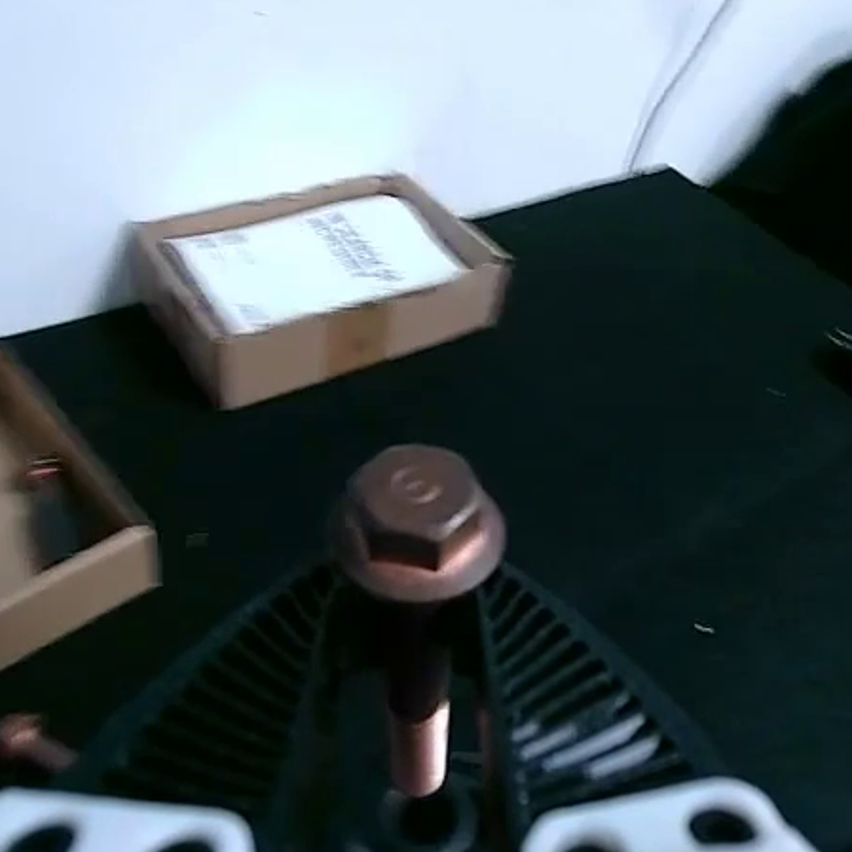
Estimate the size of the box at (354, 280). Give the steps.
True size ≈ 20.5 cm
Opposite edges: (157, 321), (501, 250)
Apparent size = √((501 - 157)² + (321 - 250)²) = 351 px
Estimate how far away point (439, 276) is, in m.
0.52
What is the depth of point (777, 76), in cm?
77.0
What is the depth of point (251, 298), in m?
0.47
